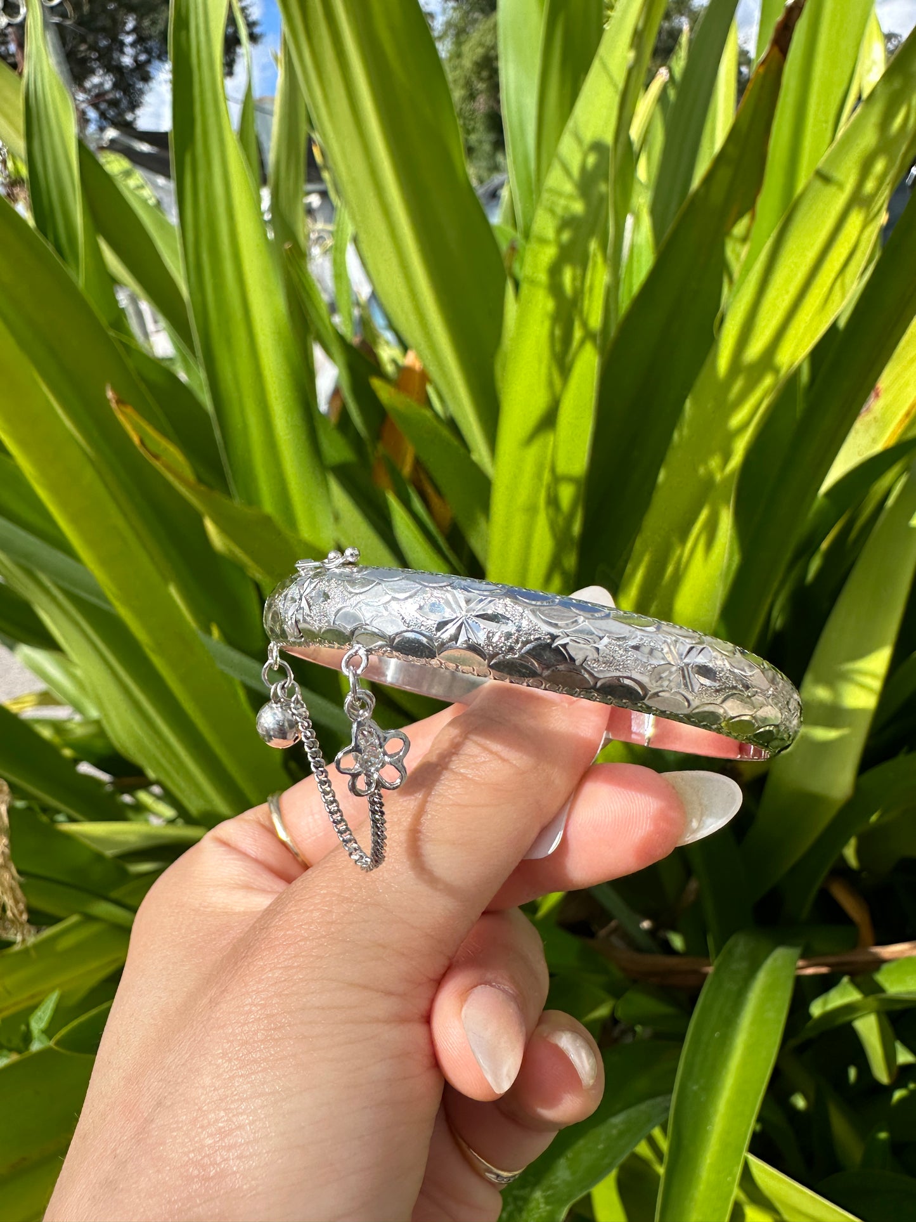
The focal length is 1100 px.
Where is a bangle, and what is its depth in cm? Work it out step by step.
Location: (532, 650)
Edge pixels: (271, 595), (799, 709)
Size in pixels = sqrt((799 - 271)^2 + (709 - 595)^2) = 540 px
Actual size ≈ 6.4 cm
Distance from the camera = focal length * actual size / size in pixels = 1100 * 6.4 / 540 = 13.0 cm
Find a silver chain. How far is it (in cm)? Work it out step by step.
Location: (357, 749)
Edge pixels: (274, 642), (383, 859)
Size in pixels = sqrt((383 - 274)^2 + (859 - 642)^2) = 243 px
Actual size ≈ 2.8 cm
Distance from the camera = focal length * actual size / size in pixels = 1100 * 2.8 / 243 = 12.7 cm
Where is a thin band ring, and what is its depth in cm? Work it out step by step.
Location: (283, 829)
Edge pixels: (269, 797), (303, 869)
Size in pixels = sqrt((303 - 269)^2 + (869 - 797)^2) = 80 px
Actual size ≈ 1.1 cm
Distance from the camera = focal length * actual size / size in pixels = 1100 * 1.1 / 80 = 15.1 cm
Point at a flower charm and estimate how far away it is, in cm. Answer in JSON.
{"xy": [373, 758], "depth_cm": 12.6}
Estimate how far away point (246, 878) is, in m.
0.144
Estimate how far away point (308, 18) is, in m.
0.168
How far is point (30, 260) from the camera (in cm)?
16.0
